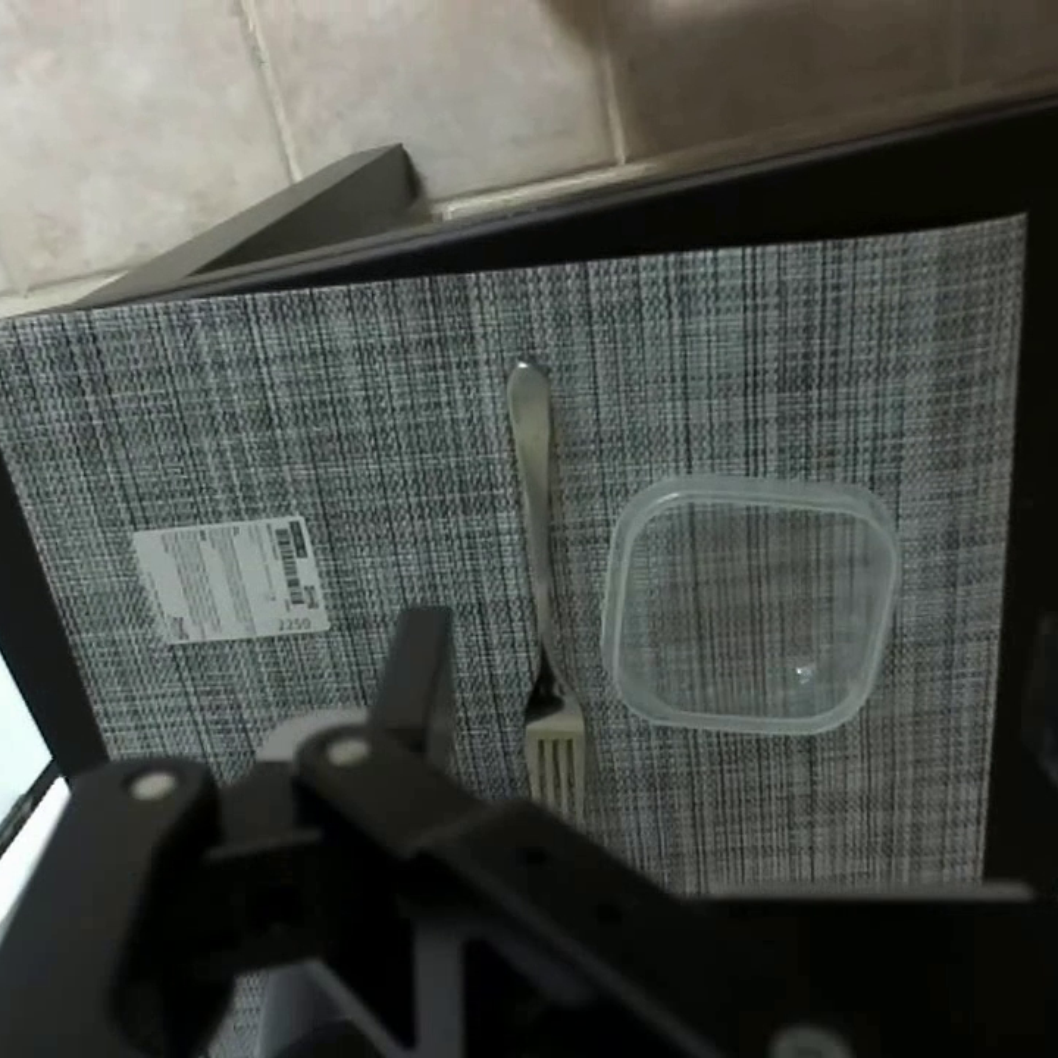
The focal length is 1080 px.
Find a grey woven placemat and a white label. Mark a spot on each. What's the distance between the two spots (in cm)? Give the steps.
Grey woven placemat: pixel (804, 362), depth ≈ 33.2 cm
White label: pixel (229, 575), depth ≈ 37.4 cm
Offset in the image plane ≈ 20.0 cm
Depth offset = 37.4 − 33.2 = 4.2 cm
Straight-line distance = √(offset in the image plane² + depth offset²) = √(20.0² + 4.2²) = 20.4 cm
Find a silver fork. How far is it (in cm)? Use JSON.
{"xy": [557, 722], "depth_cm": 39.1}
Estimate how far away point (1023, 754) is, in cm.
39.1
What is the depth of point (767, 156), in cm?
31.3
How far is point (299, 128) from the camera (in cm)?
98.2
